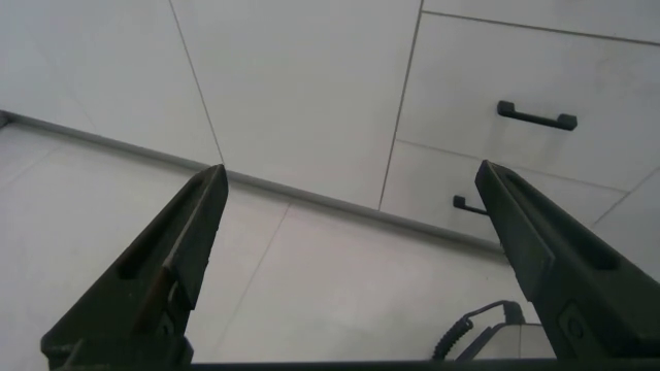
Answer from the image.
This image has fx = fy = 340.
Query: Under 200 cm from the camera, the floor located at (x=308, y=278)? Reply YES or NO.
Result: YES.
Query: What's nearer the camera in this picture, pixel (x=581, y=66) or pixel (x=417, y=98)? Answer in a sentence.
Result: In the comparison between pixel (x=581, y=66) and pixel (x=417, y=98), the closer to the camera is pixel (x=581, y=66).
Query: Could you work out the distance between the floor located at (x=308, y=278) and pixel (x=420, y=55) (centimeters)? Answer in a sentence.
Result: The Euclidean distance from the floor located at (x=308, y=278) to pixel (x=420, y=55) measures 52.2 cm.
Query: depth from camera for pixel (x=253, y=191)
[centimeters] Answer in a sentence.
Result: The distance between the lens and pixel (x=253, y=191) is 91.9 cm.
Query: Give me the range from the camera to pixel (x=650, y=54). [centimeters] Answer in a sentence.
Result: The depth of pixel (x=650, y=54) is 39.6 cm.
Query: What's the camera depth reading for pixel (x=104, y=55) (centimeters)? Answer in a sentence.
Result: From where the picture was taken, pixel (x=104, y=55) is about 67.4 cm away.
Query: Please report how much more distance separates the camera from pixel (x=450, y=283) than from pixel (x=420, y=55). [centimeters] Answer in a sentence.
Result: Pixel (x=450, y=283) is farther from the camera than pixel (x=420, y=55) by 29.5 cm.
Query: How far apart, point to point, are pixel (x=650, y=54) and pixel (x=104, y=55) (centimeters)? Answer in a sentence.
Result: The 3D distance between pixel (x=650, y=54) and pixel (x=104, y=55) comes to 88.5 cm.
